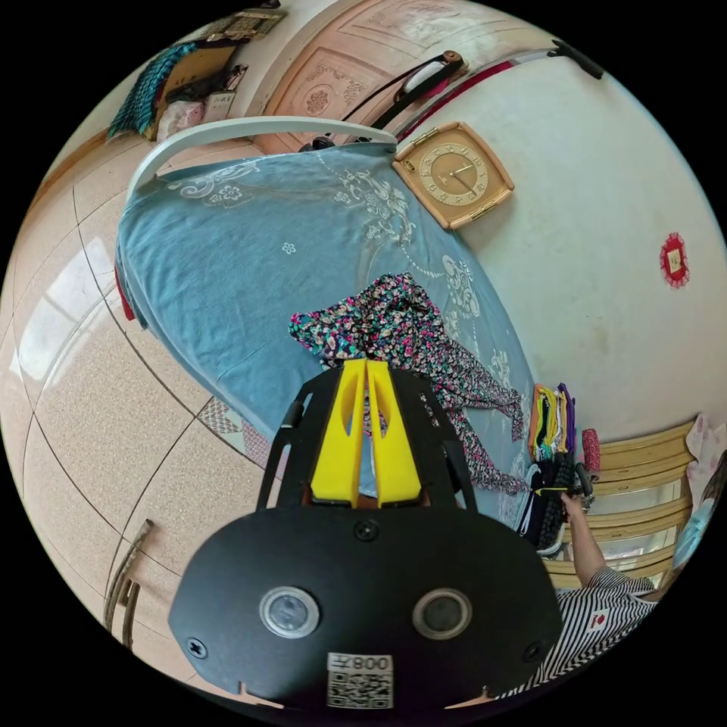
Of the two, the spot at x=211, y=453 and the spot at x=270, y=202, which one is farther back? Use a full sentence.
As for the spot at x=211, y=453 and the spot at x=270, y=202, the farther away is the spot at x=211, y=453.
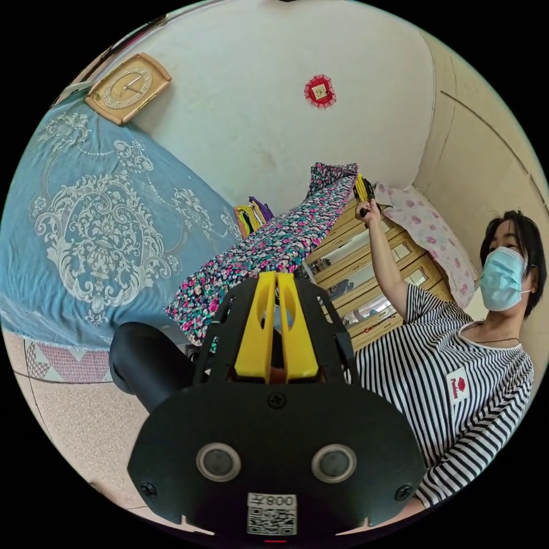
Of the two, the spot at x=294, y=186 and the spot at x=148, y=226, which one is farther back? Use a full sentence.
As for the spot at x=294, y=186 and the spot at x=148, y=226, the farther away is the spot at x=294, y=186.
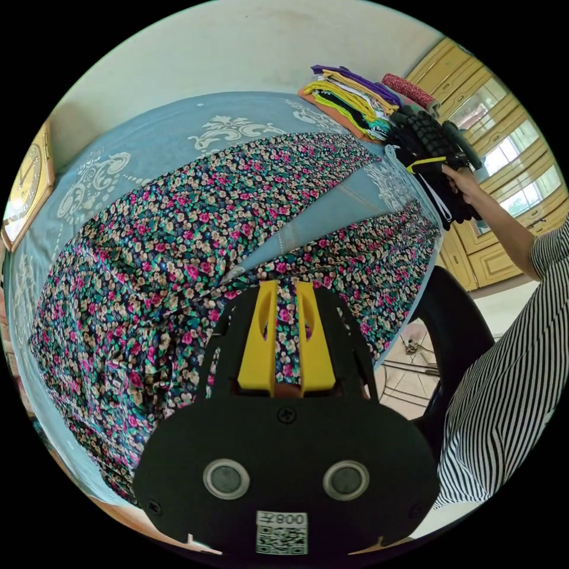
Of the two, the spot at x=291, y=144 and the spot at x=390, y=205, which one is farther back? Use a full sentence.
As for the spot at x=291, y=144 and the spot at x=390, y=205, the farther away is the spot at x=390, y=205.
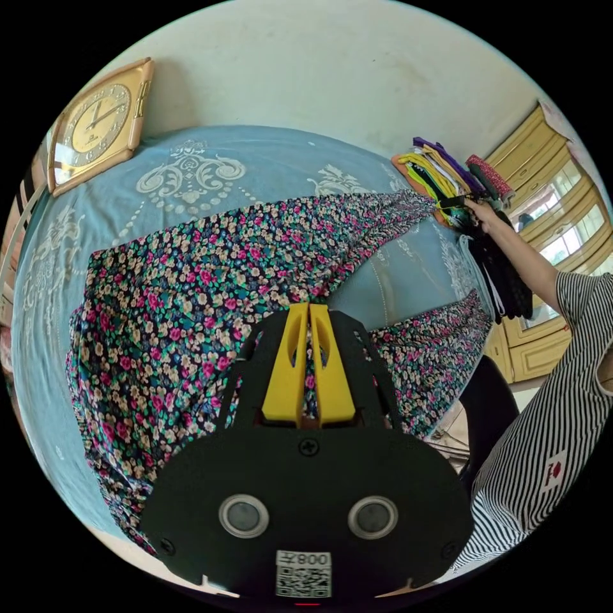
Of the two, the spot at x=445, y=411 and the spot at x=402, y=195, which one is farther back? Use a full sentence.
As for the spot at x=445, y=411 and the spot at x=402, y=195, the farther away is the spot at x=402, y=195.
